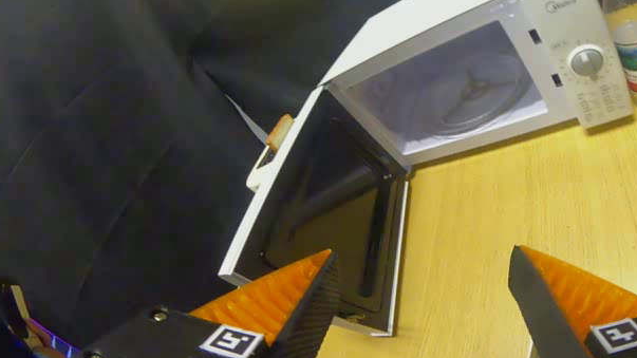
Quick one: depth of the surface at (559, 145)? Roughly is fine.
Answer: 388 mm.
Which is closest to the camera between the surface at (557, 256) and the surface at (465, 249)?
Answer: The surface at (557, 256).
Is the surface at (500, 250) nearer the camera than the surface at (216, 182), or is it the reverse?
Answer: The surface at (500, 250).
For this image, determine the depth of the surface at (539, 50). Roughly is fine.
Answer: 309 mm.
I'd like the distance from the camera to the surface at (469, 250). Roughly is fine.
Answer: 413 mm.
